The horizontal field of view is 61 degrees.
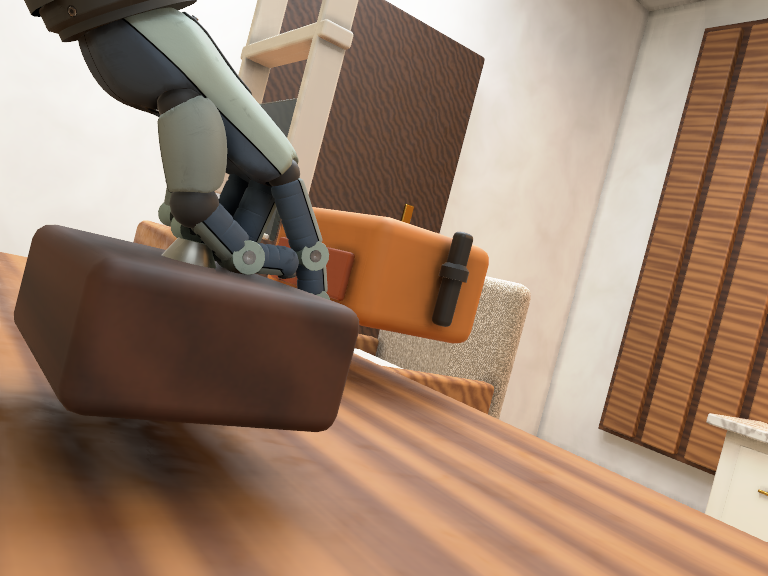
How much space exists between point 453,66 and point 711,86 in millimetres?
1732

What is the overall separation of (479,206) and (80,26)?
394.8 centimetres

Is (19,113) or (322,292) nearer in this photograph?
(322,292)

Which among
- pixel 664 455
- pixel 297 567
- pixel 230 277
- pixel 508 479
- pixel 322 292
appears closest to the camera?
pixel 297 567

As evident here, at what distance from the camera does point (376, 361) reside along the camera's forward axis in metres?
2.078

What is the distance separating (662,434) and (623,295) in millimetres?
987

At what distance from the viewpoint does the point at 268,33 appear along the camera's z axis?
677mm

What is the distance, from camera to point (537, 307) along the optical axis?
456.4 cm

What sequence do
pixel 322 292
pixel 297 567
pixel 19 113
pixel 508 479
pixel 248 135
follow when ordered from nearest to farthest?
1. pixel 297 567
2. pixel 248 135
3. pixel 322 292
4. pixel 508 479
5. pixel 19 113

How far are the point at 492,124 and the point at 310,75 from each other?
3668 mm

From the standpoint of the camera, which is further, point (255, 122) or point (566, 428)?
point (566, 428)

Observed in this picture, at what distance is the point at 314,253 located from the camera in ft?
0.941

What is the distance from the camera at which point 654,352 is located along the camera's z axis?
405.5 centimetres

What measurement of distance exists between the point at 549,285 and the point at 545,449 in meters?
4.266

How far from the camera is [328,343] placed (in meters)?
0.239

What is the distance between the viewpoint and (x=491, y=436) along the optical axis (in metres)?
0.461

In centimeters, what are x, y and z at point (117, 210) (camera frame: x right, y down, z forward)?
(-117.0, -34.0, 287.4)

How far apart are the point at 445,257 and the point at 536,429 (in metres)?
4.487

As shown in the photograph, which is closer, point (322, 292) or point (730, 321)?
point (322, 292)

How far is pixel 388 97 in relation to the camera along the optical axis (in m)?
3.403

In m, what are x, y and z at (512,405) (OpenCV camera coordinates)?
(0.900, 0.823, 4.583)

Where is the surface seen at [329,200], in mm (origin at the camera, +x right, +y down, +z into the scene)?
(-275, -442, 3303)

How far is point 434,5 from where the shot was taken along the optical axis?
11.986 ft
